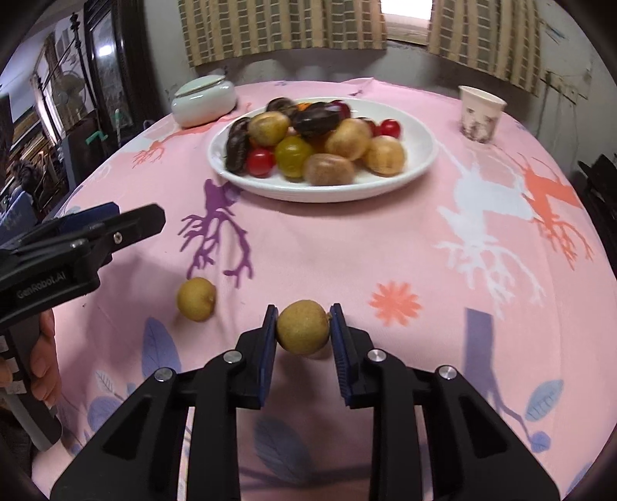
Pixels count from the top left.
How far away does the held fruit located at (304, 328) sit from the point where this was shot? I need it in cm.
About 10.0 cm

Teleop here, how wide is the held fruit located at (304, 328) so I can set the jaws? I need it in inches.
About 1.0 in

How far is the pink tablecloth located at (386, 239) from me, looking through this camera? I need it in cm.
About 17.1 cm

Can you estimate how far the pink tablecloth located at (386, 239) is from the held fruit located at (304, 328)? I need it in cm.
About 10.3 cm

